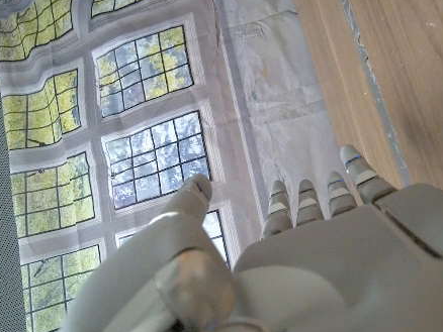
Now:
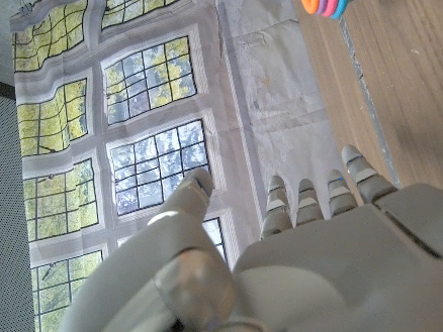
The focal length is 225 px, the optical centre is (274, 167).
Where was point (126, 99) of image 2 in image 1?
[120, 90]
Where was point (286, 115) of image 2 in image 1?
[285, 106]
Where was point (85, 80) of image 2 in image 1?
[76, 70]
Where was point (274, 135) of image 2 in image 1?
[273, 126]
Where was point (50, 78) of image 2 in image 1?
[37, 68]
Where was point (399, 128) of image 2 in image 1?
[408, 110]
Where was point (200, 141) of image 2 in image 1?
[198, 133]
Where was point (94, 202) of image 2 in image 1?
[90, 196]
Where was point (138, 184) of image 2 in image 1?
[135, 177]
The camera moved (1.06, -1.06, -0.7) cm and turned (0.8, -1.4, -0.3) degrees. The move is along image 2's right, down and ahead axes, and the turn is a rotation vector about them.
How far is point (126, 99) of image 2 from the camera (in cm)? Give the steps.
In image 1: (120, 90)
Lens distortion: small, but non-square pixels can throw off triangulation
Depth by eye ≈ 61.1 cm
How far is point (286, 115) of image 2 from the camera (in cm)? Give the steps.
In image 1: (285, 106)
Lens distortion: small, but non-square pixels can throw off triangulation
Depth by eye ≈ 53.0 cm
